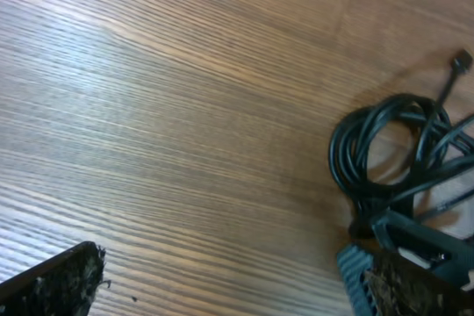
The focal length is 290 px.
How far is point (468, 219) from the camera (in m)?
0.257
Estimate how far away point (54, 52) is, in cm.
19.7
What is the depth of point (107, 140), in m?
0.208
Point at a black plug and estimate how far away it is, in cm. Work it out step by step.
Position in the image: (462, 61)
Opposite edges: (454, 71), (470, 54)
Apparent size = √((470 - 454)² + (71 - 54)²) = 23 px
Physical size ≈ 2.0 cm
Depth = focal length · physical size / apparent size = 290 · 2.0 / 23 = 25.2 cm
